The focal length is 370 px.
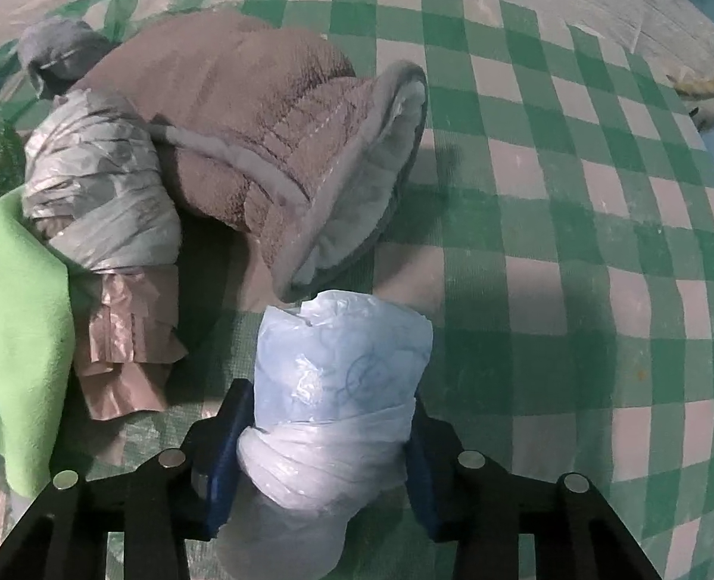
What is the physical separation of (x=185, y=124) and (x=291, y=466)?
0.115 meters

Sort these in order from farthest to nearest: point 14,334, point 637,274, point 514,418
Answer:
point 637,274
point 514,418
point 14,334

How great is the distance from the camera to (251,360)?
0.131 meters

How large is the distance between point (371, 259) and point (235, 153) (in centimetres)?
7.0

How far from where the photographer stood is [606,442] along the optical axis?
0.128m

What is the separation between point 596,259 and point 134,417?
0.719ft

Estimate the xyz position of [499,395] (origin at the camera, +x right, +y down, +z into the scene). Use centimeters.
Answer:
(5.8, 4.1, 13.5)

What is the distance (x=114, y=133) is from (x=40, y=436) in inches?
4.12

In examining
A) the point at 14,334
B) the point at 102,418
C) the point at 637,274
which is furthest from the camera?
the point at 637,274

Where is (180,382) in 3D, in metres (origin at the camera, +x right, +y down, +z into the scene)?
(-0.066, 0.035, 0.124)

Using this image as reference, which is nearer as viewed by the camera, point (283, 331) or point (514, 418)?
point (283, 331)

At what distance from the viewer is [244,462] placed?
81mm

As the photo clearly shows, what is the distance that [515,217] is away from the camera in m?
0.162

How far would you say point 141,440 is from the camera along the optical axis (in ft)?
0.366

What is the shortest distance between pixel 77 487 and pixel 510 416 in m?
0.145

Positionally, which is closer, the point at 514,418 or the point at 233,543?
the point at 233,543

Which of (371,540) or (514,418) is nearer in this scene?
(371,540)

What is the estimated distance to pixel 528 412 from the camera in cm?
13.2

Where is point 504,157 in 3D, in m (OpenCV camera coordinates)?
(0.078, -0.069, 0.172)

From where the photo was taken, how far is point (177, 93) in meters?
0.115

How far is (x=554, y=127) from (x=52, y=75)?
0.302m

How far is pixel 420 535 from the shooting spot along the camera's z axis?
109 millimetres

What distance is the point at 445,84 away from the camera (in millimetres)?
183
